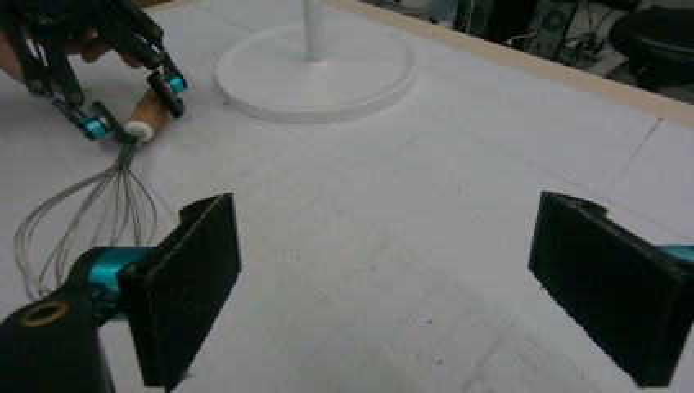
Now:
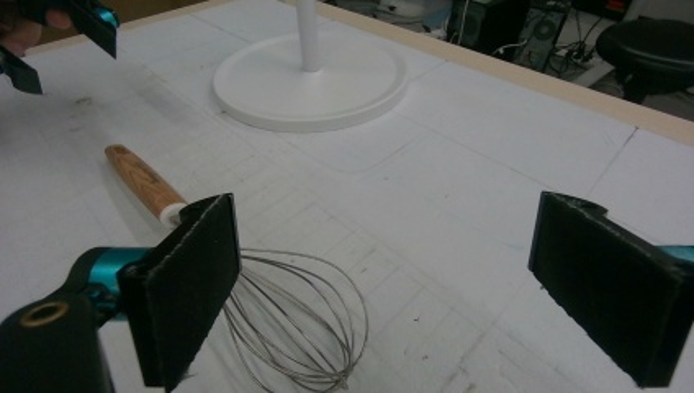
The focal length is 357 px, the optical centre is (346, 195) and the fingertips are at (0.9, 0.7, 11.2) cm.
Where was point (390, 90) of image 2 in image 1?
[399, 80]
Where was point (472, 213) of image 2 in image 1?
[486, 208]
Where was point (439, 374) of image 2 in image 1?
[454, 380]
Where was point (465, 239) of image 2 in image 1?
[480, 236]
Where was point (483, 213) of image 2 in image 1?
[498, 208]
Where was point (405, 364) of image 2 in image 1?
[417, 369]
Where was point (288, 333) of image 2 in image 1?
[294, 334]
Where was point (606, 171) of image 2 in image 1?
[628, 164]
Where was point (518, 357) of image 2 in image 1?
[538, 363]
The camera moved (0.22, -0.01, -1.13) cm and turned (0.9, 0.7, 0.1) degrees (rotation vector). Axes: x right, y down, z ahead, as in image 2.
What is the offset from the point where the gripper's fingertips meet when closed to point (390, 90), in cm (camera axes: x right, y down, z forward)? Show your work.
Same point in image 1: (399, 80)
Lens distortion: small
Without the rotation = (399, 80) rotated by (-0.9, -0.7, -0.1) degrees = (394, 86)
Disparity in x = 394 − 390 = 4 px, too small to triangulate
Depth by eye ≈ 34.3 cm
Right of the camera = (x − centre x) × depth / focal length = (390 − 346) × 34.3 / 357 = 4.2 cm
Down from the camera = (y − centre y) × depth / focal length = (90 − 195) × 34.3 / 357 = -10.1 cm
Offset = (right, down, depth) − fingertips = (4.2, -10.1, 34.3) − (0.9, 0.7, 11.2) = (3.3, -10.8, 23.1) cm
Would the fingertips close on that exact spot? no
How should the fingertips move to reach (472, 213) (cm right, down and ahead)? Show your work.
Same point in image 1: (486, 208)
Lens distortion: small
Without the rotation = (486, 208) rotated by (-0.9, -0.7, -0.1) degrees = (481, 213)
Disparity in x = 481 − 472 = 9 px, too small to triangulate
Depth by eye ≈ 24.2 cm
Right of the camera = (x − centre x) × depth / focal length = (472 − 346) × 24.2 / 357 = 8.5 cm
Down from the camera = (y − centre y) × depth / focal length = (213 − 195) × 24.2 / 357 = 1.2 cm
Offset = (right, down, depth) − fingertips = (8.5, 1.2, 24.2) − (0.9, 0.7, 11.2) = (7.6, 0.5, 13.0) cm
Would the fingertips close on that exact spot? no
